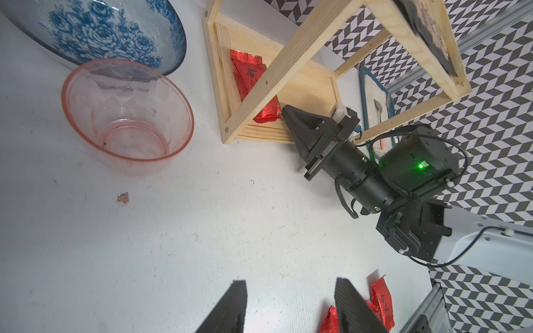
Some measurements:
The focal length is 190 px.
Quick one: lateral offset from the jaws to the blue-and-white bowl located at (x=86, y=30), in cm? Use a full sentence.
To be in line with the blue-and-white bowl located at (x=86, y=30), the fingertips should slide 18.7 centimetres left.
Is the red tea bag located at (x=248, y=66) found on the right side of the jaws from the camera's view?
Nope.
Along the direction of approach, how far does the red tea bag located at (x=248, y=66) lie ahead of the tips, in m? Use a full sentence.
The along-axis distance from the fingertips to the red tea bag located at (x=248, y=66) works out to 0.247 metres.
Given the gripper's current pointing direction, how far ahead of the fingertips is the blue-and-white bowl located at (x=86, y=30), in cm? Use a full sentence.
Looking down the gripper's axis, the fingertips are behind the blue-and-white bowl located at (x=86, y=30) by 15.8 centimetres.
